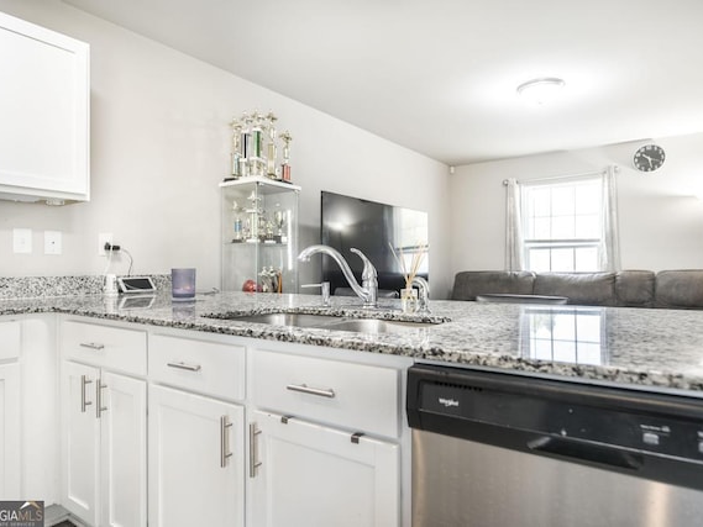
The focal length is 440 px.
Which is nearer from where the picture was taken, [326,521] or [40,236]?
[326,521]

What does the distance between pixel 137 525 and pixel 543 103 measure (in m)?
3.90

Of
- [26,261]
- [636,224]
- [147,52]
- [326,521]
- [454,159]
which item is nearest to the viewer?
[326,521]

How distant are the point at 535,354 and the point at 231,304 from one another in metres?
1.43

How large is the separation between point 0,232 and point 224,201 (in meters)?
1.28

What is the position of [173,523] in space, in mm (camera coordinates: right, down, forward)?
(-546, 801, 1361)

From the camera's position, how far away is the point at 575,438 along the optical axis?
0.70m

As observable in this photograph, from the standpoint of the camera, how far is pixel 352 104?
3754 mm

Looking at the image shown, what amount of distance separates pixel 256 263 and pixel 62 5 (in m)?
1.73

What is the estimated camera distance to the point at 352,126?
432cm

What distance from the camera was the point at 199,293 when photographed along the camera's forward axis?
2.68 meters

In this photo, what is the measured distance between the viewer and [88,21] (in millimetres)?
2386

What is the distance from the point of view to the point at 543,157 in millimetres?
5558

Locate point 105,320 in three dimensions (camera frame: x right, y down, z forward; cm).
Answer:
(-89, 21, 161)

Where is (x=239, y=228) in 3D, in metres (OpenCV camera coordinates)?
(-0.78, -0.24, 3.08)

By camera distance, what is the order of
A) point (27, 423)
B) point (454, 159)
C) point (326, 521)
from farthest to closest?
1. point (454, 159)
2. point (27, 423)
3. point (326, 521)

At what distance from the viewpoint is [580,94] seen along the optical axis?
354 cm

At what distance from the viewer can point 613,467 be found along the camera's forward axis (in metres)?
0.68

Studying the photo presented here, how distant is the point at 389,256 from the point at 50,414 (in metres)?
3.21

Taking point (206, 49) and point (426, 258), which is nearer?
point (206, 49)

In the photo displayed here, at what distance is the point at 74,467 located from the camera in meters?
1.72

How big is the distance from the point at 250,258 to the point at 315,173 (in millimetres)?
1185
